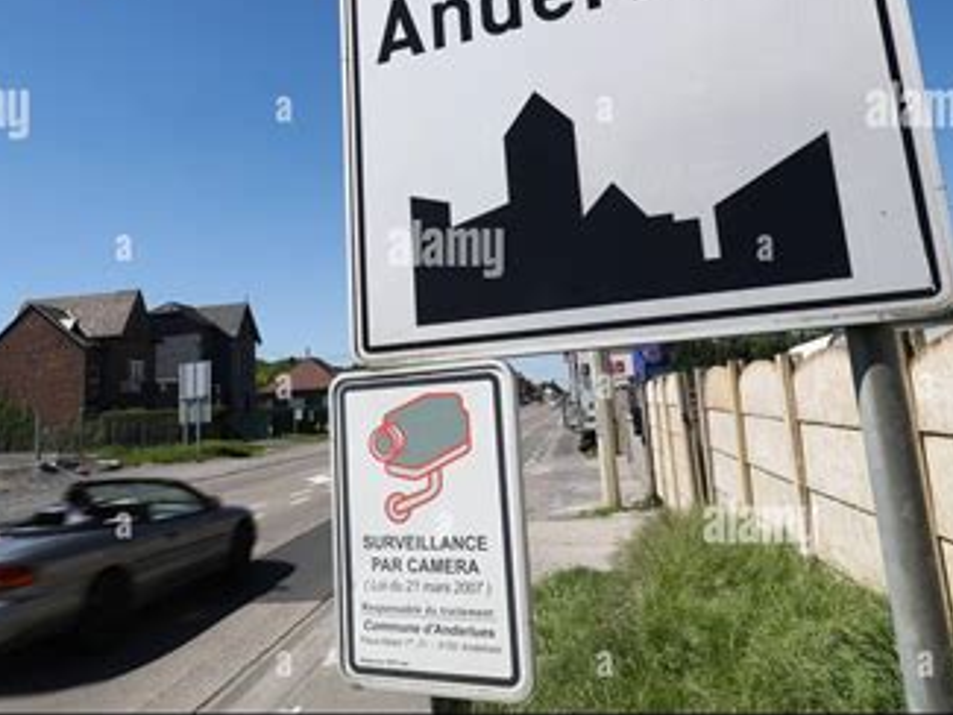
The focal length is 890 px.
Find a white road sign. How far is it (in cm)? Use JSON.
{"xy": [649, 118], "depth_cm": 139.8}
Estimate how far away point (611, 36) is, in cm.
144.3
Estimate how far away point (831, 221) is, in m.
1.311
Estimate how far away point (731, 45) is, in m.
1.377
